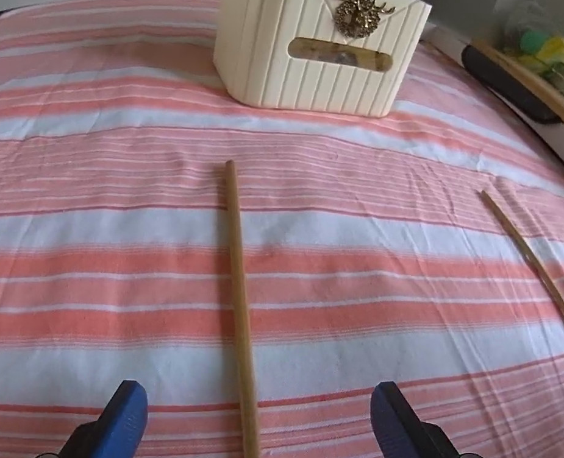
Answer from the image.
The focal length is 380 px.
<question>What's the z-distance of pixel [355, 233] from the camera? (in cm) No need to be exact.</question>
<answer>about 22 cm</answer>
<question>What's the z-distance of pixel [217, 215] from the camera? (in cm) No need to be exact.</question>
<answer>about 20 cm</answer>
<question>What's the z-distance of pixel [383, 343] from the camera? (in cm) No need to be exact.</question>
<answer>about 17 cm</answer>
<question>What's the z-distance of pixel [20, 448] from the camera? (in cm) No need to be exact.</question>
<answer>about 10 cm</answer>
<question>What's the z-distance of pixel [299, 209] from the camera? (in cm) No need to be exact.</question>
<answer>about 22 cm</answer>
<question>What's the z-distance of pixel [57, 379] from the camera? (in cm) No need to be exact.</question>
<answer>about 12 cm</answer>
